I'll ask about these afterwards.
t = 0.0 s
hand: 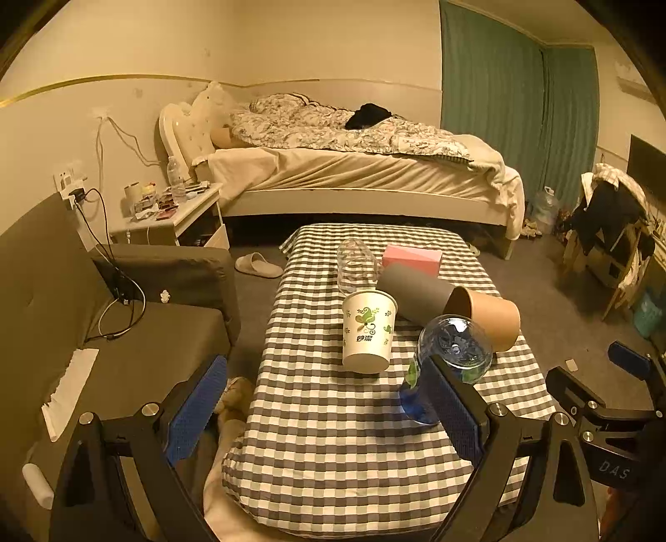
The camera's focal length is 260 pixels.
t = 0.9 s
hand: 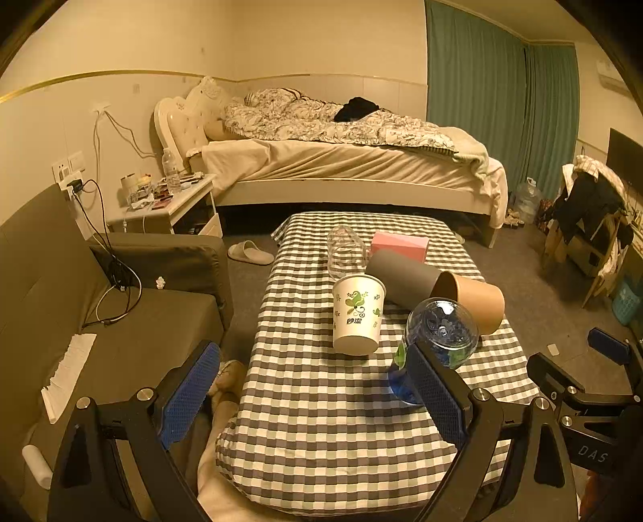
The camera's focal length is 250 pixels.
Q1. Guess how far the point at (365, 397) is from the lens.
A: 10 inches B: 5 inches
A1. A: 10 inches

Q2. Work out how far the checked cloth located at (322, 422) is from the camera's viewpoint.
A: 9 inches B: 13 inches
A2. A: 9 inches

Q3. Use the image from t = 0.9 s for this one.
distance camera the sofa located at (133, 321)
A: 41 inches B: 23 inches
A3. B: 23 inches

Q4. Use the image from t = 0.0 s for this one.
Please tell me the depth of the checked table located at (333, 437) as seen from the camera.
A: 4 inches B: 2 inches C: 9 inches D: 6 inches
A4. C: 9 inches

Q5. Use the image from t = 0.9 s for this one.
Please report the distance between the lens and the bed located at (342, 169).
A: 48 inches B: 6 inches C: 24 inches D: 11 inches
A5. A: 48 inches

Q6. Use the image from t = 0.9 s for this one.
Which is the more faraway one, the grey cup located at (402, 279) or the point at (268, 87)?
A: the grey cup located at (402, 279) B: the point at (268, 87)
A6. B: the point at (268, 87)

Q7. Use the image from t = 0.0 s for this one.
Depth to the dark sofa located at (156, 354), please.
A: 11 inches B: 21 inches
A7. B: 21 inches

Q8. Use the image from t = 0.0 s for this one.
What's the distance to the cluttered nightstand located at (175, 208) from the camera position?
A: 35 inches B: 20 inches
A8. A: 35 inches

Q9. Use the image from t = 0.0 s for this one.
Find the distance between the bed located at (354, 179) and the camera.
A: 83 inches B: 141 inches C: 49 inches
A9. C: 49 inches

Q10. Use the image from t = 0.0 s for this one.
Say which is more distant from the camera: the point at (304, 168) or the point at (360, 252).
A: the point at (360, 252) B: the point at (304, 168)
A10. B: the point at (304, 168)

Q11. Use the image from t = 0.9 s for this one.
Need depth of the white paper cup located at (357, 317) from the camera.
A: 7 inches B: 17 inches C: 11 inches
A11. C: 11 inches

